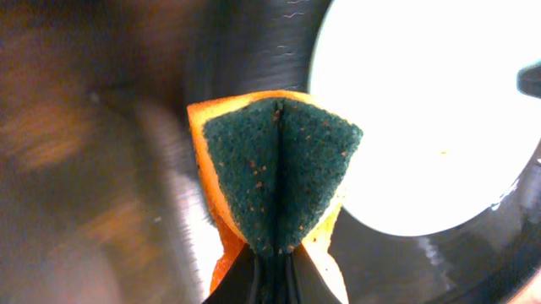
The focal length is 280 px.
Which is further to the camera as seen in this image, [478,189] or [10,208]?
[478,189]

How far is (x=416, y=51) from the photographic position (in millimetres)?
180

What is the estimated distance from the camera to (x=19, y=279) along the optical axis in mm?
134

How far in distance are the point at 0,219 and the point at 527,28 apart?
34.5cm

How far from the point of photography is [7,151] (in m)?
0.122

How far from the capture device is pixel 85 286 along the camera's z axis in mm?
145

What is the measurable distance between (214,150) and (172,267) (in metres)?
0.113

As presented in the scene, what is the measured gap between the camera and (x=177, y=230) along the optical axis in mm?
154

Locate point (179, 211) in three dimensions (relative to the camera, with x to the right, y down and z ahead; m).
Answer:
(-0.052, 0.033, 0.153)

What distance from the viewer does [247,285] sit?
6.1cm

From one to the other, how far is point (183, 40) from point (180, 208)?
0.289 feet

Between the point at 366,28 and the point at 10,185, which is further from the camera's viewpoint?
the point at 366,28

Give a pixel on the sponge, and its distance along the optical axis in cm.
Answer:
(279, 169), 8.1 cm

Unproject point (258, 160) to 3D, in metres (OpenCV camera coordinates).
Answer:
(-0.004, 0.002, 0.078)

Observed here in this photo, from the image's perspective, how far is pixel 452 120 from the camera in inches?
7.90

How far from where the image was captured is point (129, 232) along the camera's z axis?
14.6 cm

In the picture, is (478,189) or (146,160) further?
(478,189)

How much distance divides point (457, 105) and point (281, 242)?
19.1 centimetres
